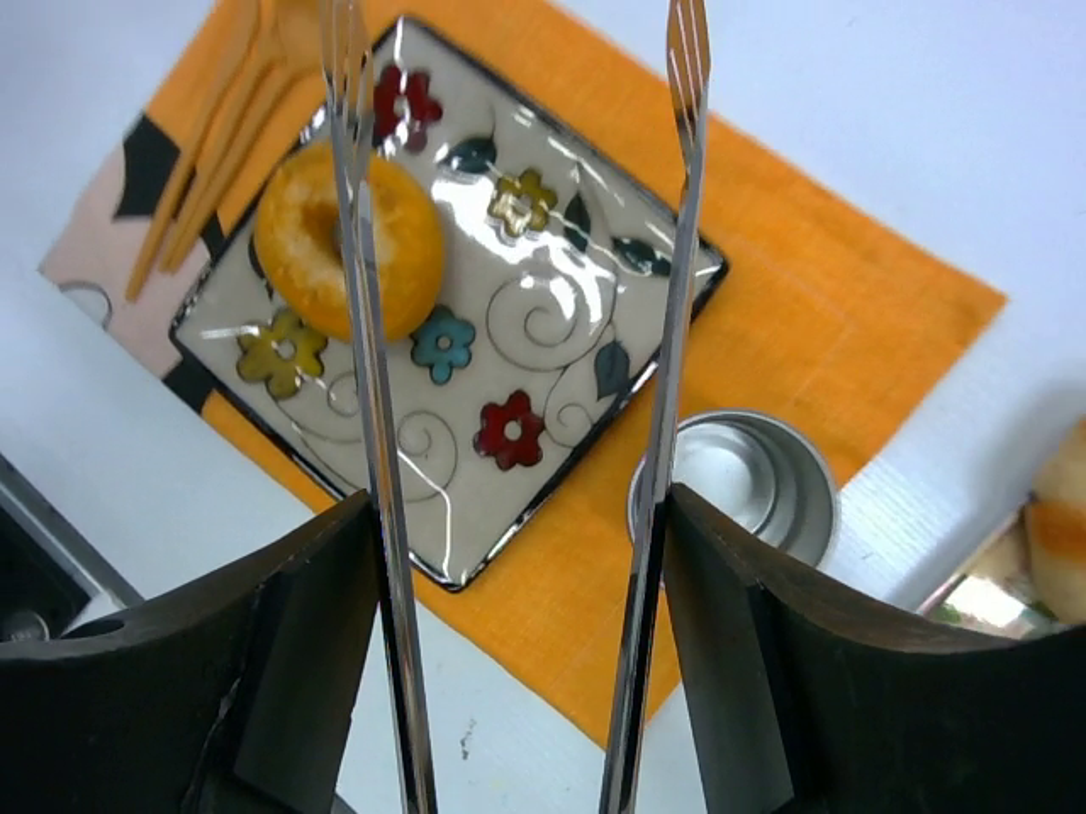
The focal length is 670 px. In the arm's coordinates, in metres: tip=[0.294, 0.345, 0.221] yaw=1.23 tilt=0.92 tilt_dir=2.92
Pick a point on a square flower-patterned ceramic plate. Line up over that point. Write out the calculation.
Square flower-patterned ceramic plate: at (537, 343)
Spot straight below the gripper: (592, 465)
Gap right in the picture ≈ -0.027 m
Gap up in the picture ≈ 0.061 m
Picture right, in the arm's axes = (cos(yaw), sin(yaw)) = (cos(1.23), sin(1.23)) = (0.334, 0.942)
Picture up, in the arm's axes = (-sin(yaw), cos(yaw)) = (-0.942, 0.334)
Move = gap right × picture right + gap up × picture up = -0.027 × (0.334, 0.942) + 0.061 × (-0.942, 0.334) = (-0.066, -0.005) m
Goal = tip + move = (0.294, 0.345) + (-0.066, -0.005) = (0.228, 0.340) m
Distance to move = √((-0.066)² + (-0.005)²) = 0.066 m
Lined up already (within 0.02 m)? 0.066 ≥ 0.02, so no
